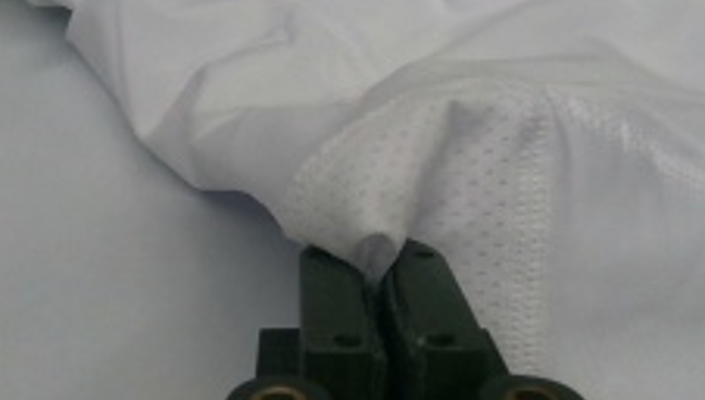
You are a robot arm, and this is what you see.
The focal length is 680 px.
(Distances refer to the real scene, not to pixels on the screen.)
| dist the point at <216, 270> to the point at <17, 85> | 0.083 m |
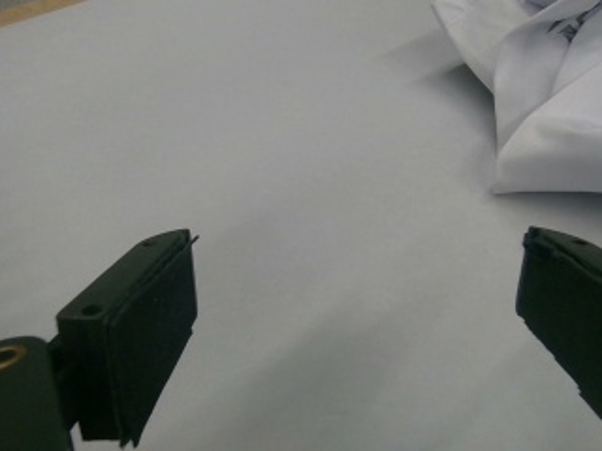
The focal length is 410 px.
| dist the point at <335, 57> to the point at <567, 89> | 0.133 m |
